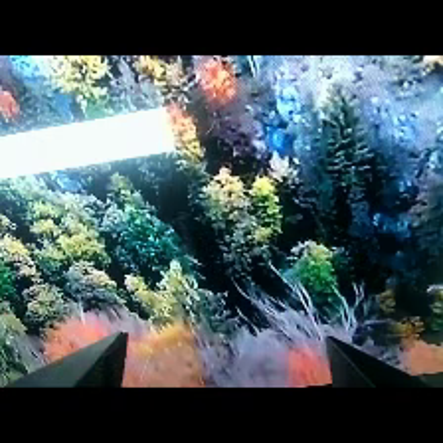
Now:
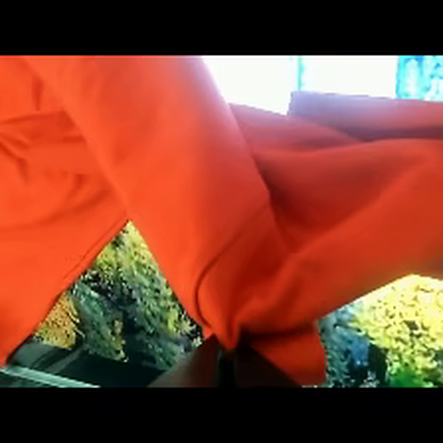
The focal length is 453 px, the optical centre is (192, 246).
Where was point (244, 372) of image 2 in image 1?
on the gripper
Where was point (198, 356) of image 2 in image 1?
on the gripper
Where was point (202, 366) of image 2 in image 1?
on the gripper
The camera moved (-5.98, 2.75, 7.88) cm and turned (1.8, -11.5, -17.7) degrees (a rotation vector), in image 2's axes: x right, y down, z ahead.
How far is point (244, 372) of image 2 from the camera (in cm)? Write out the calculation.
Match in image 1: it moves with the camera, so can't triangulate
Depth by eye ≈ 12.7 cm
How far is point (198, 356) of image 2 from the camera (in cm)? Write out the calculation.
Match in image 1: it moves with the camera, so can't triangulate
Depth by eye ≈ 13.6 cm
